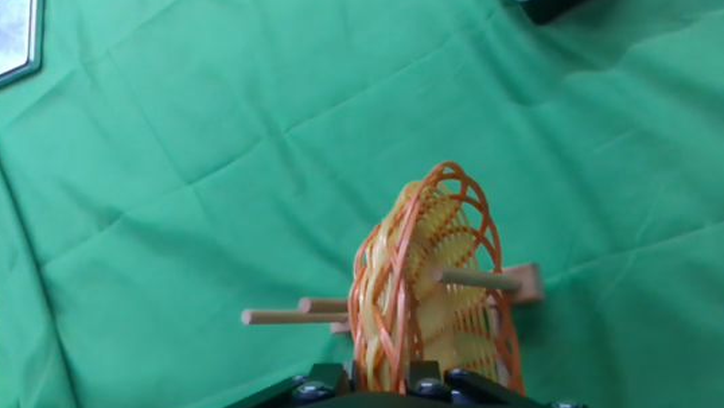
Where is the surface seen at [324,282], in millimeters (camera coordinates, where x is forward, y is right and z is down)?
(461, -28, 59)

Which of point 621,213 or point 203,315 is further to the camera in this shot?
point 203,315

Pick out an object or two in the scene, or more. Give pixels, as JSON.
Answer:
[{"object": "dish", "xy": [432, 283]}]

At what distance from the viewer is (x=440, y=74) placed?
0.436m

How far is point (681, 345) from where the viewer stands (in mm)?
335

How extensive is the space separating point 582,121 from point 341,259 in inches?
7.71

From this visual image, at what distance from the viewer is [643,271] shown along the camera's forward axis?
35.0 centimetres

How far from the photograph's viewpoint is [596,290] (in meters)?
0.361

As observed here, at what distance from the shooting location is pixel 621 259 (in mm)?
357

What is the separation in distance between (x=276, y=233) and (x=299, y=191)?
1.53 inches

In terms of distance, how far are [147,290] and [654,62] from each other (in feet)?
1.460

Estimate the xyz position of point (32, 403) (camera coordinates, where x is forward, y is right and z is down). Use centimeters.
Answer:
(57.3, -30.2, 18.3)

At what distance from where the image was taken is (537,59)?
1.312ft

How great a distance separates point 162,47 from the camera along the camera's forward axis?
0.590 m

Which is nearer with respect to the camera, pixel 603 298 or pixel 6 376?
pixel 603 298

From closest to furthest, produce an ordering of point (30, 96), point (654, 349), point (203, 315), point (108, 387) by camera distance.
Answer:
point (654, 349) < point (203, 315) < point (108, 387) < point (30, 96)

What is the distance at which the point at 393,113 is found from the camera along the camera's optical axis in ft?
1.480

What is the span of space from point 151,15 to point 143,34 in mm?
20
